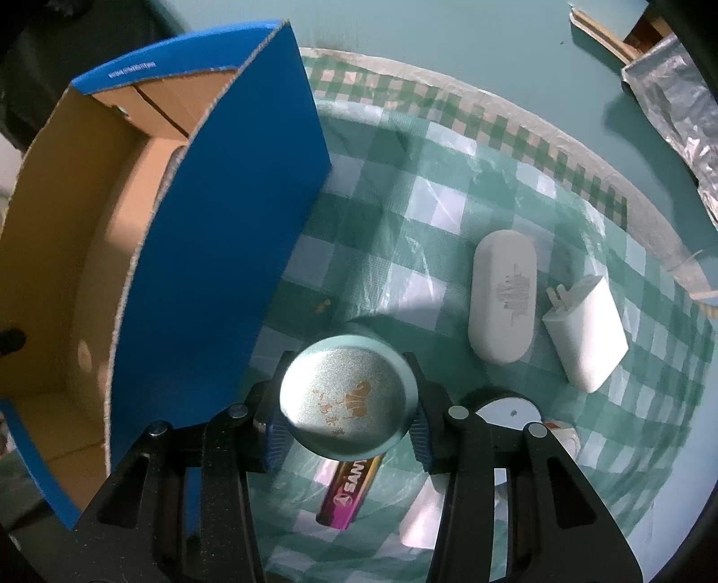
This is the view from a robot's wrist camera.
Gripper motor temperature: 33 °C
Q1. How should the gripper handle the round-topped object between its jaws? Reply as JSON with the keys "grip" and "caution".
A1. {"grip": "close both jaws evenly on opposite sides of it", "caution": "use moderate force so it is not dented or allowed to slip"}

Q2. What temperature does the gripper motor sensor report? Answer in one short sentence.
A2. The gripper motor is at 33 °C.

Q3. Work out how much farther the white oval case at (x=503, y=296) lies from the camera than the round teal tin at (x=349, y=397) does. Use inches.
A3. 1.6 inches

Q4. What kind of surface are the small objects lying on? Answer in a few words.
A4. A green-and-white checked tablecloth

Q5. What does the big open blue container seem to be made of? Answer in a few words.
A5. Corrugated cardboard

